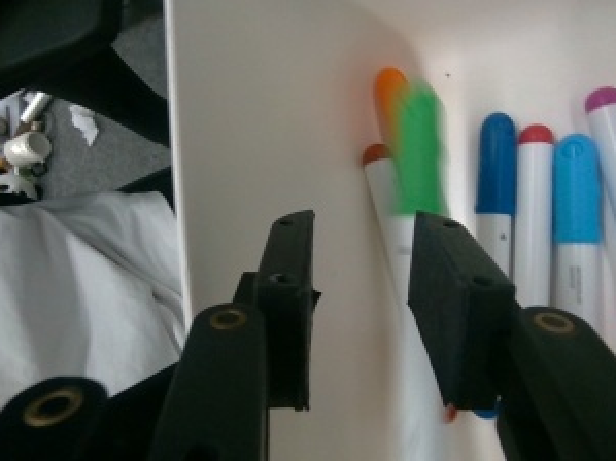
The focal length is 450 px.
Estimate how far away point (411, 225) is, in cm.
20.8
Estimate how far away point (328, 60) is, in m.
0.180
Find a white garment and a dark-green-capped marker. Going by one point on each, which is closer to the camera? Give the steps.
White garment: pixel (31, 291), depth ≈ 34.4 cm
Dark-green-capped marker: pixel (417, 155), depth ≈ 20.4 cm
Compare the depths: 20.4 < 34.4
Closer: dark-green-capped marker
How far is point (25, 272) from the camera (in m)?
0.344
